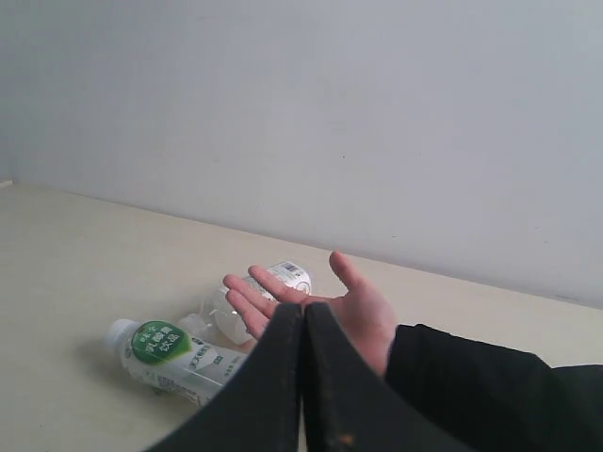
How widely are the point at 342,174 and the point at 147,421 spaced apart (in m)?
0.434

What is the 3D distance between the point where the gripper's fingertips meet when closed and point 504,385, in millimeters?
212

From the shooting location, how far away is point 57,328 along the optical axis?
573mm

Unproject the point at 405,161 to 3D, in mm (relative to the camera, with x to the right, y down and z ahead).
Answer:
(155, -69, 684)

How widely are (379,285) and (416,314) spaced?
80 mm

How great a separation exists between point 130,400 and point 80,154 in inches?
22.49

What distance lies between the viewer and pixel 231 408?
71 millimetres

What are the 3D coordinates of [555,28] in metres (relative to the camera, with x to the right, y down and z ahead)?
(0.301, -0.212, 0.552)

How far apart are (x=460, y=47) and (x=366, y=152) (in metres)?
0.190

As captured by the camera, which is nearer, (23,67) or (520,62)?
(520,62)

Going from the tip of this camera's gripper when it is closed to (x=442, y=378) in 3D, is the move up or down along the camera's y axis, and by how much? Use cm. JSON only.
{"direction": "down", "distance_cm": 7.5}

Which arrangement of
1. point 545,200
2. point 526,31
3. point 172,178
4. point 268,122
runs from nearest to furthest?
point 526,31 → point 545,200 → point 268,122 → point 172,178

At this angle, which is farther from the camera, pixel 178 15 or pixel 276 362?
pixel 178 15

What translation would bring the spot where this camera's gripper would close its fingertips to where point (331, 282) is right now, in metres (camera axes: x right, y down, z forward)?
(0.047, 0.079, 0.578)

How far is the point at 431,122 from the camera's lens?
0.648 meters

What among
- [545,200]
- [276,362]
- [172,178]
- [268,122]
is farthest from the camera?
[172,178]

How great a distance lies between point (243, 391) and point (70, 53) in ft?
2.853

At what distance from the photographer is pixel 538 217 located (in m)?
0.654

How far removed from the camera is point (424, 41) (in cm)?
60.6

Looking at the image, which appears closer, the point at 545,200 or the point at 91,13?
the point at 545,200

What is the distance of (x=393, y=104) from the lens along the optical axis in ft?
2.144

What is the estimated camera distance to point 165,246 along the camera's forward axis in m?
0.775

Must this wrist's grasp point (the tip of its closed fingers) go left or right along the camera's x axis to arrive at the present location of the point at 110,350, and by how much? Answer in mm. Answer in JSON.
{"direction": "left", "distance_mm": 200}

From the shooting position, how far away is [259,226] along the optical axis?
0.829 metres

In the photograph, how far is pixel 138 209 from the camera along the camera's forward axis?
0.900 meters

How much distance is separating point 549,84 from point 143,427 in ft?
1.960

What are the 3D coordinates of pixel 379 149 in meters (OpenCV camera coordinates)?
(0.117, -0.087, 0.689)
